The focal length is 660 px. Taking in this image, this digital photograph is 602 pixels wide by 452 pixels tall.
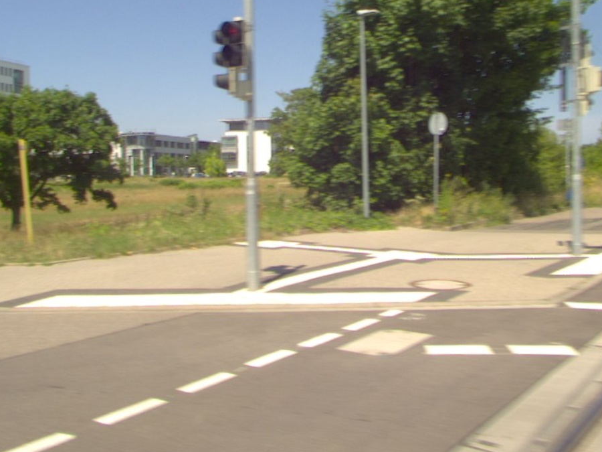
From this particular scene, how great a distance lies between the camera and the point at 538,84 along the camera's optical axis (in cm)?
2417

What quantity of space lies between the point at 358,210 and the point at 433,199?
318 cm

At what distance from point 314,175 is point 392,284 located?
10244 mm

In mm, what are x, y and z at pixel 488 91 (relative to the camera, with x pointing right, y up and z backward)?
(6347, 4375, -22005)

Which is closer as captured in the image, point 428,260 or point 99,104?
point 428,260

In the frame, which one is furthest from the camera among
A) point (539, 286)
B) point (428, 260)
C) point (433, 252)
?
point (433, 252)

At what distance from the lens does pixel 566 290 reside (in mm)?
8083

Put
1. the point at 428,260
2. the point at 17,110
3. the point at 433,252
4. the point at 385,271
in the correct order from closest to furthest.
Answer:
the point at 385,271 < the point at 428,260 < the point at 433,252 < the point at 17,110

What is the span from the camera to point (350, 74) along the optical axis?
1878 cm

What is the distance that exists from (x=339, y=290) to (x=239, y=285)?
1.32 meters

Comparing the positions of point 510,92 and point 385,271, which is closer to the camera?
point 385,271

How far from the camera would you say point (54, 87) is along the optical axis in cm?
3127

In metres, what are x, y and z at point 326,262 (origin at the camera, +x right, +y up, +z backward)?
(0.39, -0.56, -10.43)

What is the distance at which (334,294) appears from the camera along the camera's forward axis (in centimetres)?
799

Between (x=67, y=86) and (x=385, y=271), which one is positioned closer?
(x=385, y=271)

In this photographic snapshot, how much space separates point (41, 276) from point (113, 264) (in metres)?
1.21

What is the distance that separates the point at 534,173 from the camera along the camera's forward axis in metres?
28.9

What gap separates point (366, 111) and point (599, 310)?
10.8m

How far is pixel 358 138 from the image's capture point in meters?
17.7

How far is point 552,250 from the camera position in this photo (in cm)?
1221

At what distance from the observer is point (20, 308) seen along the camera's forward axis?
7.68 meters

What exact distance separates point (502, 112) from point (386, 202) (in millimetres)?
9474

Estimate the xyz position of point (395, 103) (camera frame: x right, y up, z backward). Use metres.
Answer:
(2.91, 3.61, -19.99)
